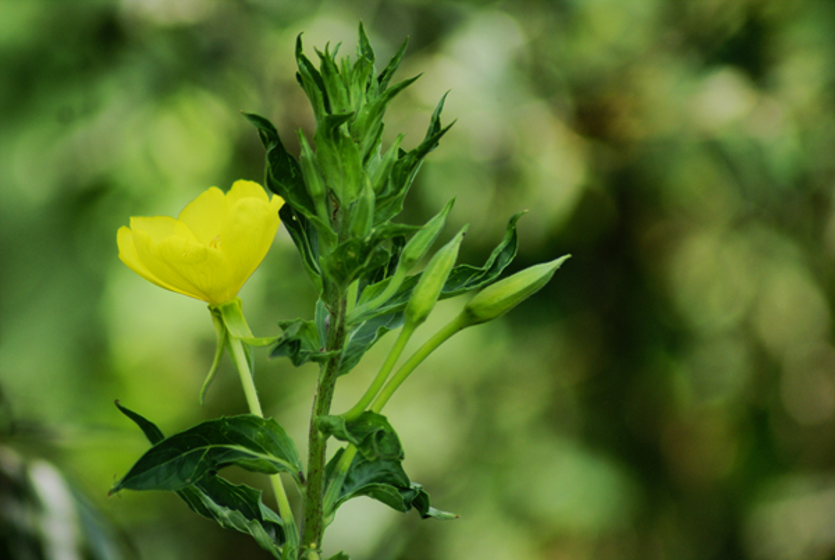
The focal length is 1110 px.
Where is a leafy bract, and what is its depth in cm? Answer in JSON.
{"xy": [455, 277], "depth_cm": 27.3}
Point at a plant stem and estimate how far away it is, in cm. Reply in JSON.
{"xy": [316, 436], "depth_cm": 23.7}
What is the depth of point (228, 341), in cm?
26.9
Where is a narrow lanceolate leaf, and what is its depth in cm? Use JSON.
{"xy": [213, 454], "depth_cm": 24.0}
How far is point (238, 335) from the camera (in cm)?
26.5
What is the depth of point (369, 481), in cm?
25.6
